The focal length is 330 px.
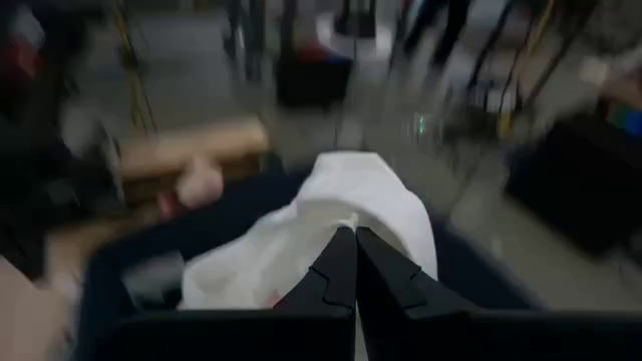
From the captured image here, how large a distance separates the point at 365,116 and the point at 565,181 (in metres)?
1.259

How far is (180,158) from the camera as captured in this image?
0.676 meters

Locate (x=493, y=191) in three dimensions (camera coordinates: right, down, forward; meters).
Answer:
(1.047, 0.052, 2.012)

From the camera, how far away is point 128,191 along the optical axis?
1.934 feet

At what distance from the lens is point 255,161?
2.596 ft

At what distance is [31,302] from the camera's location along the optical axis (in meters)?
0.441

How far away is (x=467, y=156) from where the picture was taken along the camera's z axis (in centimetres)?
222.1

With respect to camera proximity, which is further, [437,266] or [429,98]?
[429,98]

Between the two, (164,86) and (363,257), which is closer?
(363,257)

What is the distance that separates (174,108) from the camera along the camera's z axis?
2061 millimetres

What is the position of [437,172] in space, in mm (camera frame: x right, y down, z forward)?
(715, -61, 2048)

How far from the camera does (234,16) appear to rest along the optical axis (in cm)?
249.5

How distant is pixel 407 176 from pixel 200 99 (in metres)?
1.446

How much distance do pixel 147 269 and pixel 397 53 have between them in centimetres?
337.7

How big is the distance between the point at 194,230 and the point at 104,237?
1.112ft

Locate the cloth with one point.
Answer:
(345, 213)

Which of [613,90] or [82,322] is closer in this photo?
[82,322]

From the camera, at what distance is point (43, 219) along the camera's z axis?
323 millimetres
